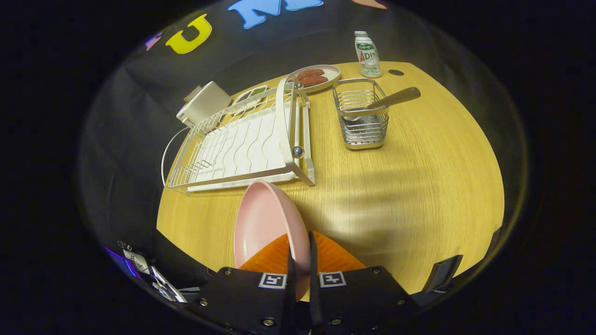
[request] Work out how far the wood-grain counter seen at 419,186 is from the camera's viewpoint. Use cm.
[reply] 17.2cm
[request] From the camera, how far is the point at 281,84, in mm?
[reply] 193mm
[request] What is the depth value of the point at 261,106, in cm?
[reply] 43.0cm
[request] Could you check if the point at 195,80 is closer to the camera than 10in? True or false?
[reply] false
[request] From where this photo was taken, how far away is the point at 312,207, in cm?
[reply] 21.9cm
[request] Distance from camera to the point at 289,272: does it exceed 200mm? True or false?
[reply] false
